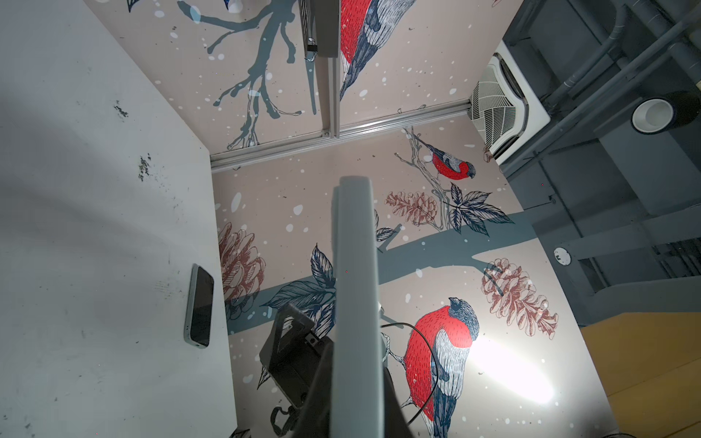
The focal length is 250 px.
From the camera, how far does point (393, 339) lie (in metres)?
0.68

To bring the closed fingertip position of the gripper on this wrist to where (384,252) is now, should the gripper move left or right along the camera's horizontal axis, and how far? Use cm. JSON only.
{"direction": "right", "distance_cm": 10.8}

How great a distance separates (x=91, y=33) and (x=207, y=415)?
644 millimetres

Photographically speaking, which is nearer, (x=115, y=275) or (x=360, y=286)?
(x=360, y=286)

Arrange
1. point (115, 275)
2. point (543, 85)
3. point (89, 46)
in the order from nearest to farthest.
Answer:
point (115, 275) < point (89, 46) < point (543, 85)

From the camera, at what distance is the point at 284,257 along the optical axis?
0.74 m

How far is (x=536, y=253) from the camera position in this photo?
0.75 metres

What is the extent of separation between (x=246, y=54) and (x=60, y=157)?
0.41 meters

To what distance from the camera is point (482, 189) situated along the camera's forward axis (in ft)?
2.68

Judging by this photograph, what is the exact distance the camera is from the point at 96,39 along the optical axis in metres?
0.40

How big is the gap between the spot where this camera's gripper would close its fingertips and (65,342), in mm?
347

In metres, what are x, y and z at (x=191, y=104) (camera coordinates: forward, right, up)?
(0.638, -0.409, 0.263)

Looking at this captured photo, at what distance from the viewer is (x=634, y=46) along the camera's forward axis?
1.44 m

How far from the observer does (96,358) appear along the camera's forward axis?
286 mm

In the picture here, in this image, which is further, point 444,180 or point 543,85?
point 543,85

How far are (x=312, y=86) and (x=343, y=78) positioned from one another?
0.09m

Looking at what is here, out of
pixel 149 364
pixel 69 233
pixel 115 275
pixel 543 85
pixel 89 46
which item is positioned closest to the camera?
pixel 69 233

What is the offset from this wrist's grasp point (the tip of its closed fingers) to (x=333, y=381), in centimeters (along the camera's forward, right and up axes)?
(-3.5, -0.3, 1.3)

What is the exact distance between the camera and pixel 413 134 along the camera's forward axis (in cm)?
90.3

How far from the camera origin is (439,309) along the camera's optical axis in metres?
0.70

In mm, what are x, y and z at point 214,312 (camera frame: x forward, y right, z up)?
(576, -315, -217)

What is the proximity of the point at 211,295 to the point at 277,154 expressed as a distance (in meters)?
0.47

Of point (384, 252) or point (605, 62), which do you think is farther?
point (605, 62)

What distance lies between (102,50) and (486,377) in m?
1.05

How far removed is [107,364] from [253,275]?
43.3 centimetres

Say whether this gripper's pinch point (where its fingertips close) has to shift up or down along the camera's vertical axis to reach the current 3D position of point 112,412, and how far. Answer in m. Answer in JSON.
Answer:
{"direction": "down", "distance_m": 0.168}

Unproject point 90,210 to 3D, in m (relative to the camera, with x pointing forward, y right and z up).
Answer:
(0.322, -0.338, 0.004)
